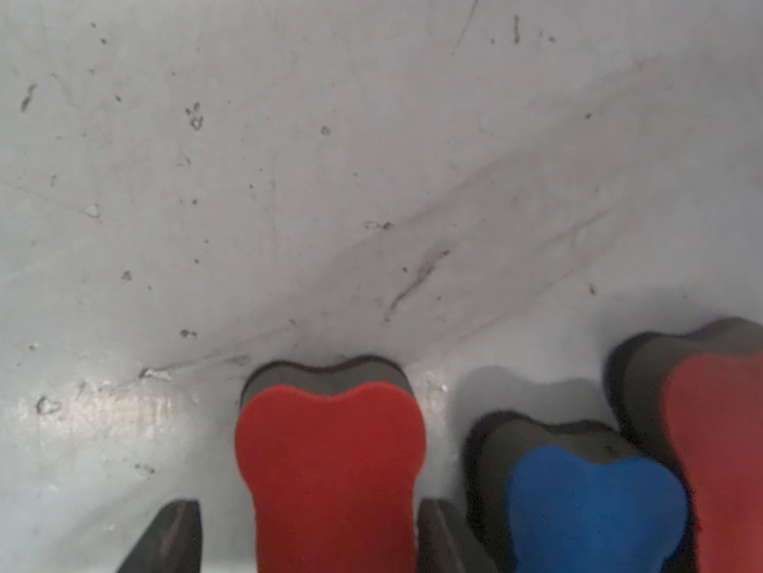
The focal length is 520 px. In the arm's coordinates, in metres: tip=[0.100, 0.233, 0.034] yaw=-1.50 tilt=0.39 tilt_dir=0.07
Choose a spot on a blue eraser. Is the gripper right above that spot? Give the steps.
Blue eraser: pixel (588, 532)
Spot straight below the gripper: (311, 527)
Error right in the picture ≈ 0.050 m
Error up in the picture ≈ -0.001 m
Picture right, in the arm's axes = (cos(yaw), sin(yaw)) = (cos(-1.50), sin(-1.50)) = (0.071, -0.997)
Picture up, in the arm's axes = (-sin(yaw), cos(yaw)) = (0.997, 0.071)
Move = error right × picture right + error up × picture up = 0.050 × (0.071, -0.997) + (-0.001) × (0.997, 0.071) = (0.003, -0.050) m
New position = tip + move = (0.100, 0.233) + (0.003, -0.050) = (0.103, 0.183) m
Length of the move = √(0.003² + (-0.050)²) = 0.050 m
Lined up (within 0.02 m)? 0.050 ≥ 0.02, so no
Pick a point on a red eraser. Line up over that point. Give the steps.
Red eraser: pixel (333, 452)
Spot straight below the gripper: (311, 527)
Error right in the picture ≈ 0.004 m
Error up in the picture ≈ 0.012 m
Picture right, in the arm's axes = (cos(yaw), sin(yaw)) = (cos(-1.50), sin(-1.50)) = (0.071, -0.997)
Picture up, in the arm's axes = (-sin(yaw), cos(yaw)) = (0.997, 0.071)
Move = error right × picture right + error up × picture up = 0.004 × (0.071, -0.997) + 0.012 × (0.997, 0.071) = (0.012, -0.003) m
New position = tip + move = (0.100, 0.233) + (0.012, -0.003) = (0.112, 0.230) m
Length of the move = √(0.012² + (-0.003)²) = 0.012 m
Already lined up (within 0.02 m)? 0.012 < 0.02, so yes
